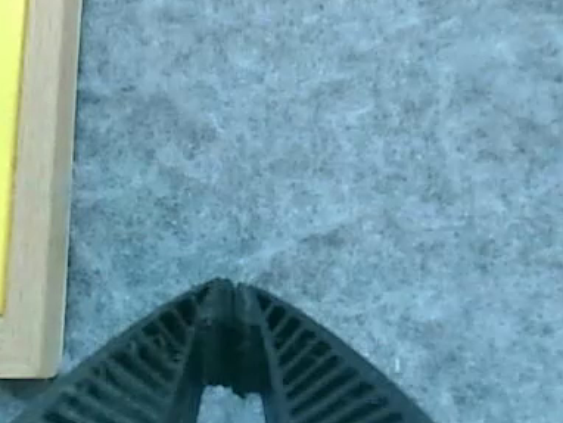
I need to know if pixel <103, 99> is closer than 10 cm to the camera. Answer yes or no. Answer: no
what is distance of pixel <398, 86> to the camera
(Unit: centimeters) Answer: 14.5 cm
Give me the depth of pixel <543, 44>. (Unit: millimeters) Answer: 140 mm
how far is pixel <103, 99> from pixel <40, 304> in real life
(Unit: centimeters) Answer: 5.0 cm
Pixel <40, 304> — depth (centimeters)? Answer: 14.5 cm
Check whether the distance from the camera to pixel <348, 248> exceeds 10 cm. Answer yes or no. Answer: yes
